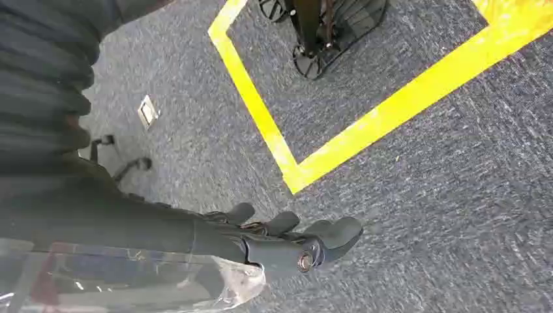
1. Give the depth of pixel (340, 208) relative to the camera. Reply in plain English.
Around 691 mm.
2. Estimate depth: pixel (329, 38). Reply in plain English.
Looks like 650 mm.
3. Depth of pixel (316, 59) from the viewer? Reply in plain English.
The depth is 688 mm.
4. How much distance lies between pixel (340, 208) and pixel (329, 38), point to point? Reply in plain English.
Approximately 402 mm.
